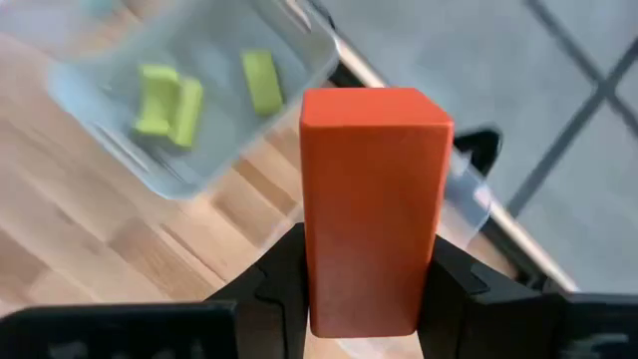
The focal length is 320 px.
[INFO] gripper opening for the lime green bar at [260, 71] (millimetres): 28
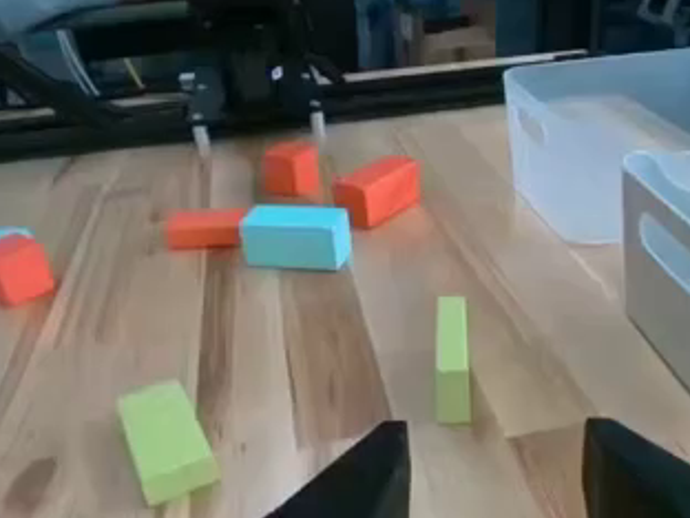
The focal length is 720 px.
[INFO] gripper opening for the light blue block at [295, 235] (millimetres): 37
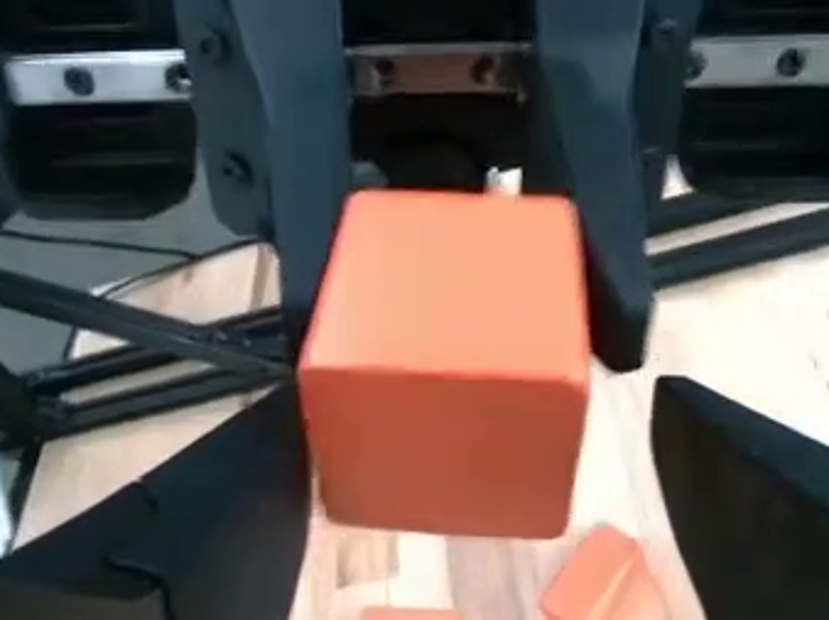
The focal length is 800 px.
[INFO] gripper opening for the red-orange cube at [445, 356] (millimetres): 30
